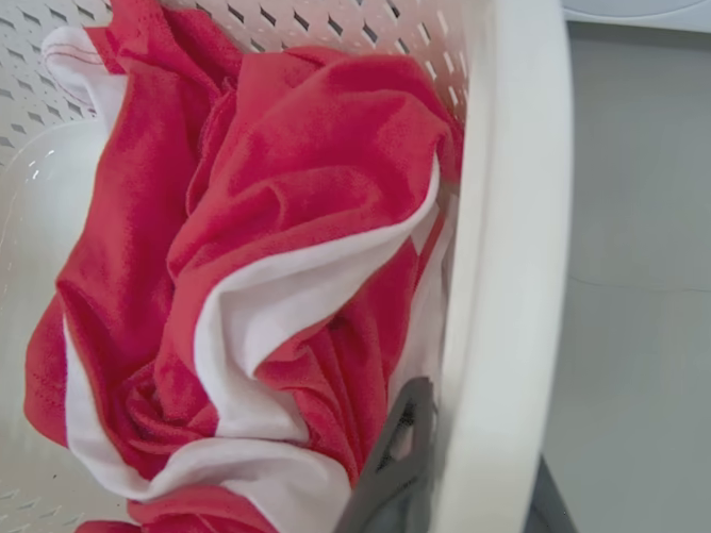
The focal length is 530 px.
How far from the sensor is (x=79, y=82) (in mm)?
185

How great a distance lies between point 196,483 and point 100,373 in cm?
4.4

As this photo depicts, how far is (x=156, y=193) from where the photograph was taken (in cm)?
16.3

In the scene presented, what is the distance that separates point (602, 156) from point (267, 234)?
14.5 centimetres

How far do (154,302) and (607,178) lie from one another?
0.165 m

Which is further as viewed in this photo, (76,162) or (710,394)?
(76,162)

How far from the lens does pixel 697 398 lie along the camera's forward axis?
0.557 feet

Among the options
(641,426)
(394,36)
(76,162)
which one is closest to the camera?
(394,36)

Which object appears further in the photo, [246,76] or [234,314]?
[246,76]

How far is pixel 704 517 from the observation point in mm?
162

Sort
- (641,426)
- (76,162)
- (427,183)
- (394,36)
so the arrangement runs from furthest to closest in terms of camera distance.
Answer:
(76,162), (641,426), (394,36), (427,183)

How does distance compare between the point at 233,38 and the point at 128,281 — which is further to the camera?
the point at 233,38

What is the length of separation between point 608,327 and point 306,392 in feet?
0.398

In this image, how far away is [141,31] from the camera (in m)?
0.178

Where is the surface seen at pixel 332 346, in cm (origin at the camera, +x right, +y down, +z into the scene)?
(-0.5, 2.1, 13.3)

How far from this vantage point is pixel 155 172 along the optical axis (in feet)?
0.538

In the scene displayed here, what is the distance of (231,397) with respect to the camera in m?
0.119

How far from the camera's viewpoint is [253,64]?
16.4cm

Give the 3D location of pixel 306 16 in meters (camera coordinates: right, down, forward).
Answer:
(-0.014, -0.073, 0.163)

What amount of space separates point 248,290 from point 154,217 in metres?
0.065

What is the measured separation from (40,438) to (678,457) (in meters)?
0.275

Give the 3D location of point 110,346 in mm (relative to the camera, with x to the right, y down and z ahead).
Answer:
(-68, 23, 157)

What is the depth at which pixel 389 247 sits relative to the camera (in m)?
0.113
